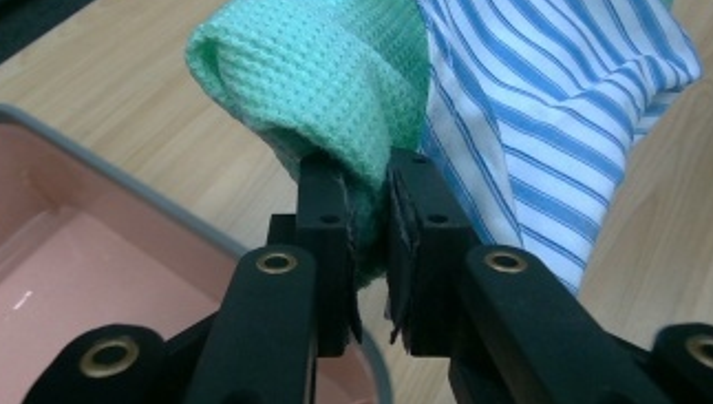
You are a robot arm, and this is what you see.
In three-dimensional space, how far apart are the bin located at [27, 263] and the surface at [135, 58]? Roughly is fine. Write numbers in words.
Nineteen centimetres

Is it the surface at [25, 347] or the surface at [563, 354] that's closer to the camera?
The surface at [563, 354]

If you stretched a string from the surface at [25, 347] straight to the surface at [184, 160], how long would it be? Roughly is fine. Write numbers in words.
Fifteen centimetres

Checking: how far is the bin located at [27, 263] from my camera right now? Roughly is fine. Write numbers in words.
Twenty-eight centimetres

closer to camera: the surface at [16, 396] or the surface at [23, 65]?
The surface at [16, 396]

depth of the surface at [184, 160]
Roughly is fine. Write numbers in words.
Thirty-three centimetres

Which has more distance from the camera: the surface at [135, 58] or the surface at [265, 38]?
The surface at [135, 58]

